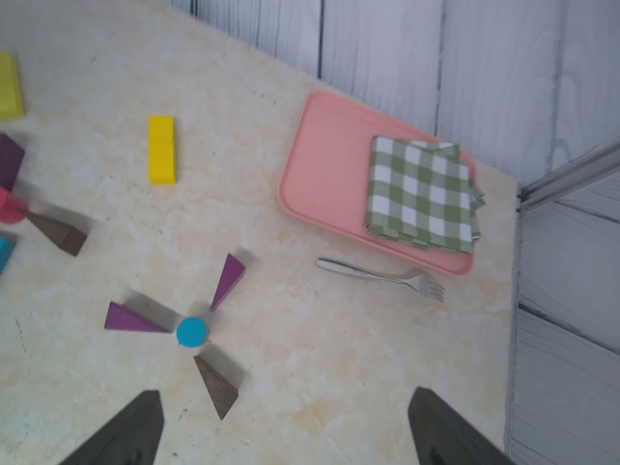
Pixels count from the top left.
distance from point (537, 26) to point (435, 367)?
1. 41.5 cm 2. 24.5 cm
1
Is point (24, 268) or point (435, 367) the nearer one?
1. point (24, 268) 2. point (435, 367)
1
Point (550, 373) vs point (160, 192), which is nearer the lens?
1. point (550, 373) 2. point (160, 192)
2
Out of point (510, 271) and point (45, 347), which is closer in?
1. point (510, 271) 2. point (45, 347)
2
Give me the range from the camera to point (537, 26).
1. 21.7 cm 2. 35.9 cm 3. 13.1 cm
2
